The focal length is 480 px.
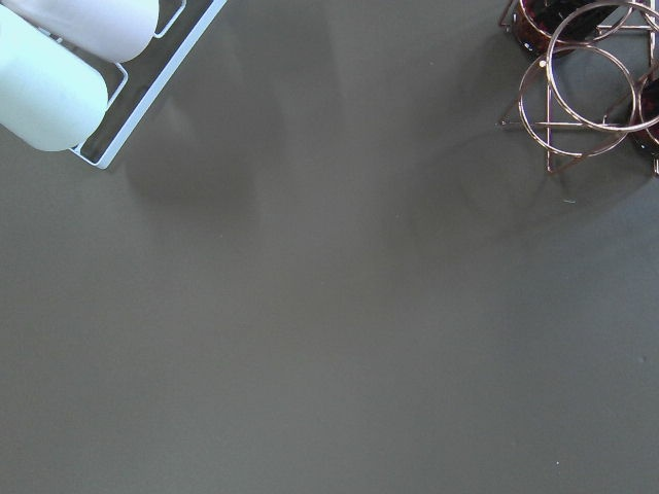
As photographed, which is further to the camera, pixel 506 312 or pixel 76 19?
pixel 506 312

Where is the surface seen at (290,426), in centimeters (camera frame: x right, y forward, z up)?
(-3.3, 40.5, -14.9)

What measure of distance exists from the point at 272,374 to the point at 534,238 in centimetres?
25.1

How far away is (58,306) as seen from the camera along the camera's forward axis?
43.0 centimetres

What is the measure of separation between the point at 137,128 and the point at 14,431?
29.3 cm

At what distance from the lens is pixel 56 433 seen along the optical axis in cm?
41.9

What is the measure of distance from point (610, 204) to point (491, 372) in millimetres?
173

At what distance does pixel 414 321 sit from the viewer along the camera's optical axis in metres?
0.405

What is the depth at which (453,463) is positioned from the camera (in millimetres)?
392

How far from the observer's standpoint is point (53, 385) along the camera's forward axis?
1.390 feet

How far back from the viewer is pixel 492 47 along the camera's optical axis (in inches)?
16.64

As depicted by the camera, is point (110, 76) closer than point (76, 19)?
No

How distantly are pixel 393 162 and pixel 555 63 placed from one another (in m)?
0.165

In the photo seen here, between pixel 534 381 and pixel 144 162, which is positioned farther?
pixel 144 162

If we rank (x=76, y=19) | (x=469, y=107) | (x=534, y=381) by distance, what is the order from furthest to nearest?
(x=469, y=107) > (x=534, y=381) > (x=76, y=19)

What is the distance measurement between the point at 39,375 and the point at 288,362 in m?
0.225

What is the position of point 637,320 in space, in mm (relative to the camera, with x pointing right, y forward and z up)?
(252, 391, -58)

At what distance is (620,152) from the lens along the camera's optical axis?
0.406m

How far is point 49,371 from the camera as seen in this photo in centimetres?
42.5

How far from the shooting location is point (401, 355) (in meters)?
0.403

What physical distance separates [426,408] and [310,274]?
14.8cm

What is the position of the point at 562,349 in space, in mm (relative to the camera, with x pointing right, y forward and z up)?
(191, 393, -82)

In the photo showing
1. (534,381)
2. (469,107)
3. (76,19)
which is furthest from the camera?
(469,107)
